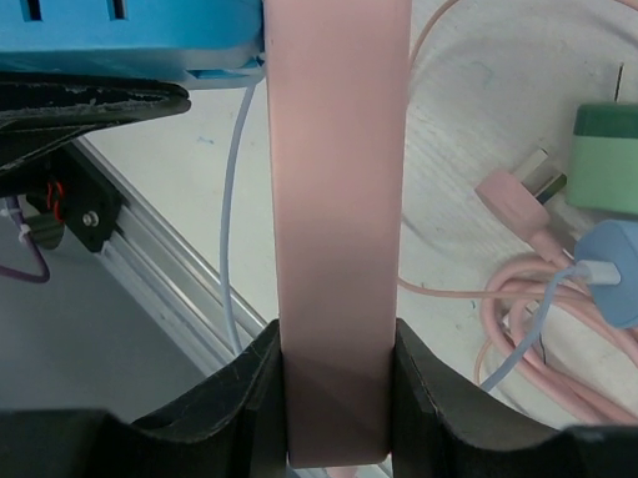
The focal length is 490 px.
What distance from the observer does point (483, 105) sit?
0.246 meters

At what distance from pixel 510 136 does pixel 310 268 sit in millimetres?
178

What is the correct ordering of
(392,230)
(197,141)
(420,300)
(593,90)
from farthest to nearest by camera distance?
(197,141) → (420,300) → (593,90) → (392,230)

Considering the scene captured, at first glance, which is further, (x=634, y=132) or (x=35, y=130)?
(x=634, y=132)

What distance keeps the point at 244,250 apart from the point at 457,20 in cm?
20.7

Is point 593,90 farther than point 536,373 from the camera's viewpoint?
No

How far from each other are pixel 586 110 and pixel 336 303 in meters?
0.157

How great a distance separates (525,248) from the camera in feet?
0.829

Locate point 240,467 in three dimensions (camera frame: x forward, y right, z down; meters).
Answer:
(0.073, -0.012, 0.035)

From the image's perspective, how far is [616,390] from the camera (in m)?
0.244

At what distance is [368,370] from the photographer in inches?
4.49

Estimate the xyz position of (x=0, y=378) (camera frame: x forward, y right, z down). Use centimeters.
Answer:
(66.1, -42.5, 18.7)

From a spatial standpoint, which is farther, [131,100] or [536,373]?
[536,373]

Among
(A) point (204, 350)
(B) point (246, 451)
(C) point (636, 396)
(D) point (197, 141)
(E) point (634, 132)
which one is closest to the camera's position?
(B) point (246, 451)

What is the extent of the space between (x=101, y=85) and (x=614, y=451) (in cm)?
11.1

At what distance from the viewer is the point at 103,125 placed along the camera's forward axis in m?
0.118

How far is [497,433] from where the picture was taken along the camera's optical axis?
0.219 feet

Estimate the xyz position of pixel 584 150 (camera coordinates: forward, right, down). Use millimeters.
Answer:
(203, 112, -37)

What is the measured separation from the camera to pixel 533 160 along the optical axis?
0.237 meters

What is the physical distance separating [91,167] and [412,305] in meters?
0.293

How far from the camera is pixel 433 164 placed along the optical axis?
0.880ft

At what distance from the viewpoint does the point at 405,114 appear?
0.096 meters

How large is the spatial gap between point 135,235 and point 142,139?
0.083 metres
